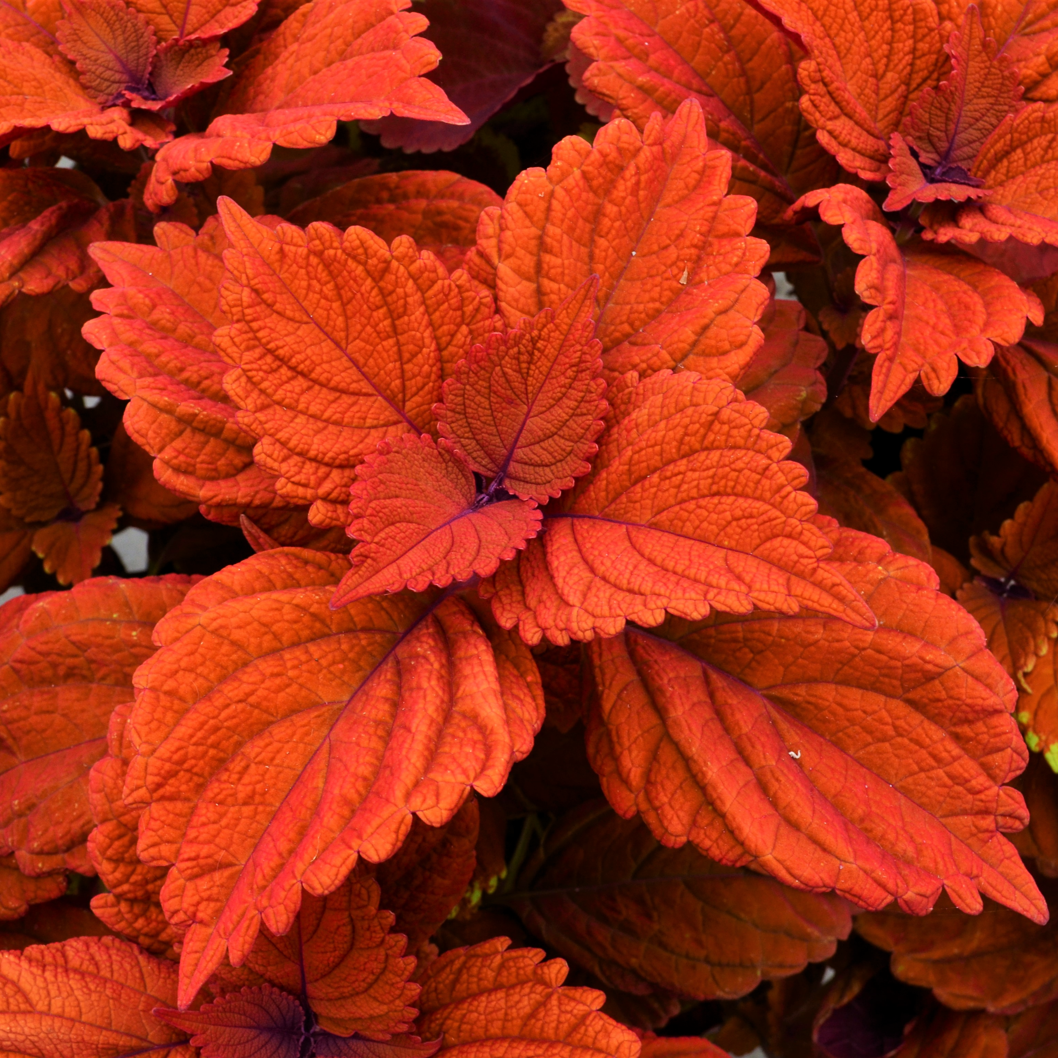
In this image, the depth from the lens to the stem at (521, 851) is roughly 40.8 cm.
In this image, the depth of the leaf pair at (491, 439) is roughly 28.4 cm.
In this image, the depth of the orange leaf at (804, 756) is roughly 28.5 cm.
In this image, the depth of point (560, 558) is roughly 27.3 cm.
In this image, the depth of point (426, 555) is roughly 26.5 cm.
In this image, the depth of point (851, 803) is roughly 28.1 cm.
